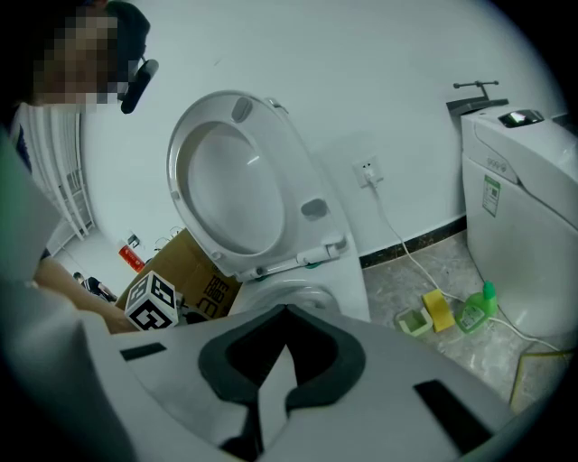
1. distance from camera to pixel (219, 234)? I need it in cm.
I'd estimate 32.3 centimeters.
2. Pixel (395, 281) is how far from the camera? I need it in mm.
I'd say 477 millimeters.
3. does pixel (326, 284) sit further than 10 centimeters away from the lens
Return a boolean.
True
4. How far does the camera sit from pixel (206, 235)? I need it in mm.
The depth is 321 millimeters.
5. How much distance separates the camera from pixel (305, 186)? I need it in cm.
Approximately 20.2 centimeters.
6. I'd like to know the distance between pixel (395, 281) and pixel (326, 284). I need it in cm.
About 45.6 centimeters.
